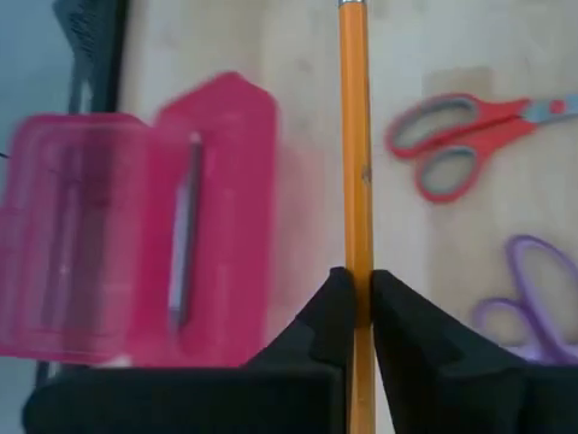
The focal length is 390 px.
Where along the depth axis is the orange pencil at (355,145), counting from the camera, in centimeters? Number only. 10.0
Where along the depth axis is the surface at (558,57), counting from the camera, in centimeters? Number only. 25.3
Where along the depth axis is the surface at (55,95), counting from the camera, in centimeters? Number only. 170.7
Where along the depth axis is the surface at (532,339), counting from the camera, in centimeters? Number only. 22.9
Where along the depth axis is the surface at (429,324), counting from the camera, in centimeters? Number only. 7.0
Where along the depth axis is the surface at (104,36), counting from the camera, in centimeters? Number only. 40.4
